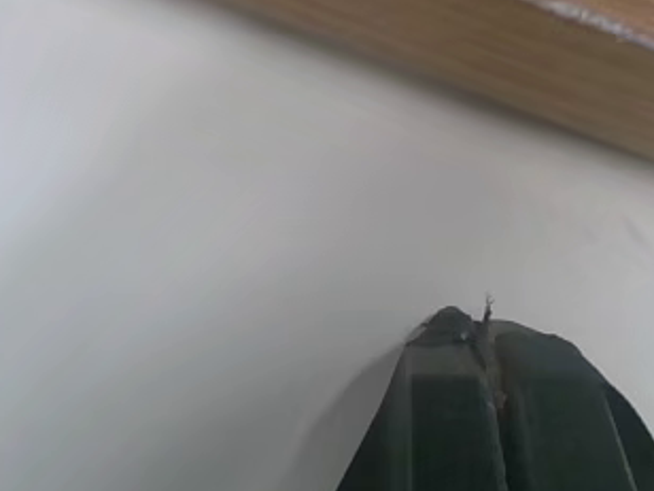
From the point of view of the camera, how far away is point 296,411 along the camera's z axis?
9.7cm

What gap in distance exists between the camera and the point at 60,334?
9.9 centimetres

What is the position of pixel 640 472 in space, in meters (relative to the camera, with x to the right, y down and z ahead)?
(0.025, 0.019, 0.065)

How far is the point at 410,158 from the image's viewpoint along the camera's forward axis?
109 mm

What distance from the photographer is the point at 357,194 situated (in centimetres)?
10.7

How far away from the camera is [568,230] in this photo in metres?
0.11

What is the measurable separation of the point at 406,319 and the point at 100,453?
3.8cm

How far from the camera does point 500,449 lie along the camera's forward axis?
0.07 metres

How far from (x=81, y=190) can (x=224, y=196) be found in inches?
0.67

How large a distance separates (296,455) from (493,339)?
0.03m

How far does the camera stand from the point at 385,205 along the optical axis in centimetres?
10.7

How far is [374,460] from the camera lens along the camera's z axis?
0.07 meters

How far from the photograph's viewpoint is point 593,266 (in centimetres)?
10.7

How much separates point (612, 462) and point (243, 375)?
4.7 centimetres

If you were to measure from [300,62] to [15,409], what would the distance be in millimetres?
55

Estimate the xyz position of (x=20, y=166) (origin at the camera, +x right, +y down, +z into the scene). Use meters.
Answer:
(-0.037, -0.009, 0.105)

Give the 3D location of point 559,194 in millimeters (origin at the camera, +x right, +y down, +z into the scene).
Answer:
(31, -7, 110)

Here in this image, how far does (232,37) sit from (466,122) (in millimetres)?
33
